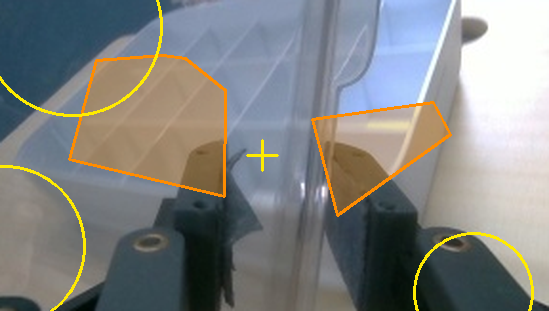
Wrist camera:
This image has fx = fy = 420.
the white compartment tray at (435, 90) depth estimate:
24 cm
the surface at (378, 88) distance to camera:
31 cm
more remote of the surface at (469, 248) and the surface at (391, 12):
The surface at (391, 12)
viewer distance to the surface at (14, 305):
6 cm
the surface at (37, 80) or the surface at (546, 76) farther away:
The surface at (546, 76)
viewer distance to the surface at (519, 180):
26 cm
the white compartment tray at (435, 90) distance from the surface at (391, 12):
13 cm
